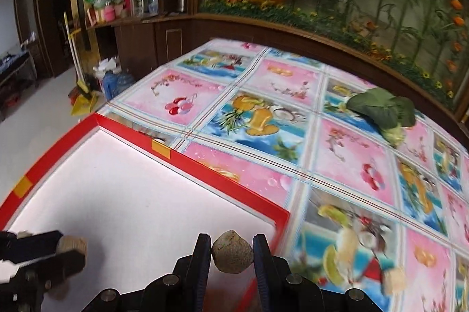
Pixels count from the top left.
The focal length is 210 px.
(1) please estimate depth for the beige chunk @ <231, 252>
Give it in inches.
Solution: Roughly 4.5 in.
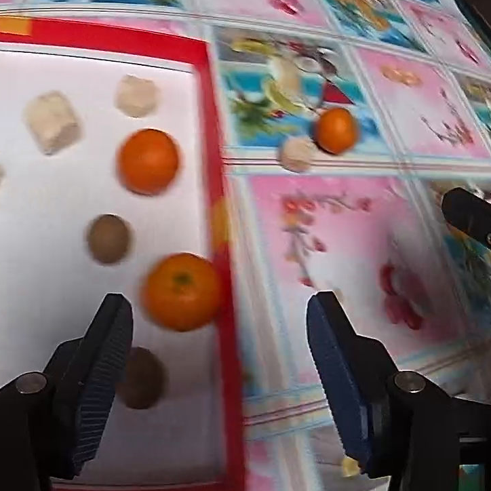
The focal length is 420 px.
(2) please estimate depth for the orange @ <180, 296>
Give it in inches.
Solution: Roughly 6.6 in.
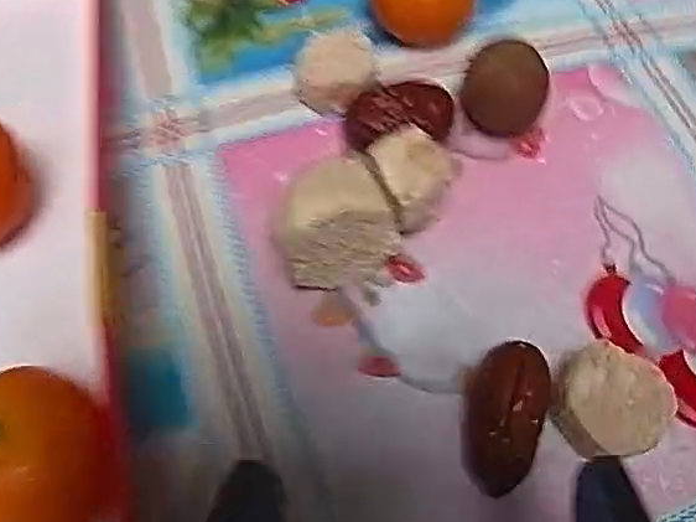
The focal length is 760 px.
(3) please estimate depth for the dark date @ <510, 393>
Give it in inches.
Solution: Roughly 6.0 in.
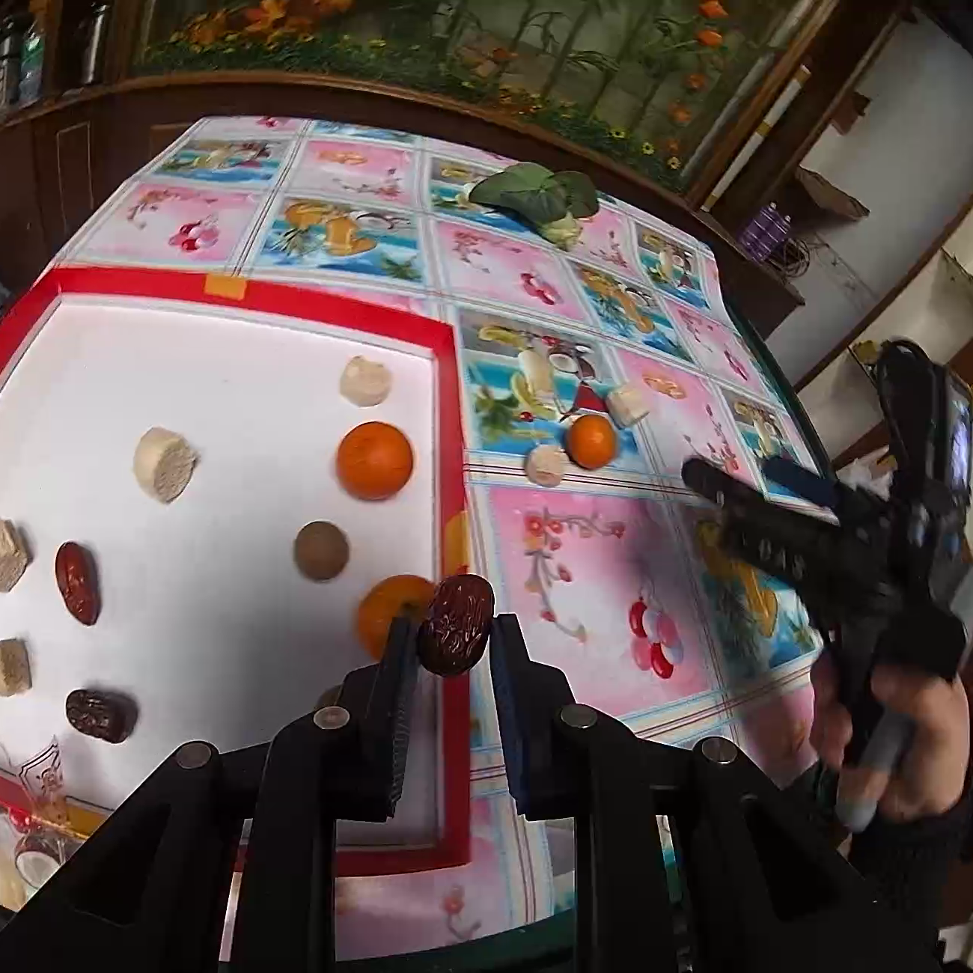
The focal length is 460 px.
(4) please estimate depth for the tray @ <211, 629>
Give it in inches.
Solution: Roughly 6.0 in.
